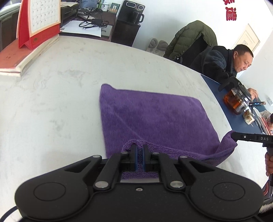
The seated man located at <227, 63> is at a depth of 31.5 inches.
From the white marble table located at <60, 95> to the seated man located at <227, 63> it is 44.9 inches.
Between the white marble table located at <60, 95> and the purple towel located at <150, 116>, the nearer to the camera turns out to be the white marble table.
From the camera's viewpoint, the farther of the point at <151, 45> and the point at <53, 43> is the point at <151, 45>.
